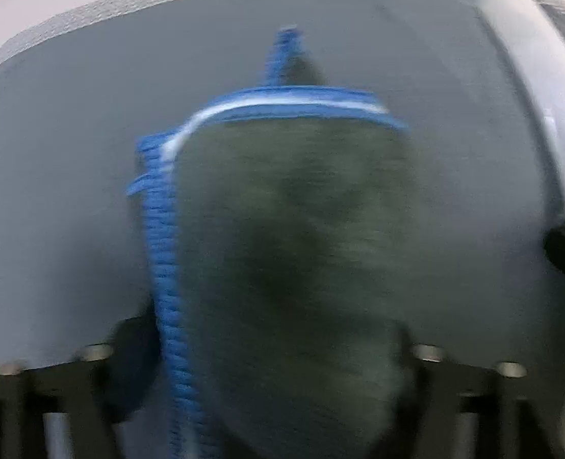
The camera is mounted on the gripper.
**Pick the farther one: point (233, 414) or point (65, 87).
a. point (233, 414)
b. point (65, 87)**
b

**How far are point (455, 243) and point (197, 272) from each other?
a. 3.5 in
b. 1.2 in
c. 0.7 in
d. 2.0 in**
a

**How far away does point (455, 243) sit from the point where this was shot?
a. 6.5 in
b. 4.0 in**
b

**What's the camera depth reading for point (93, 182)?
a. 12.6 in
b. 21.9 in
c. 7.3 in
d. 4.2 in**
d

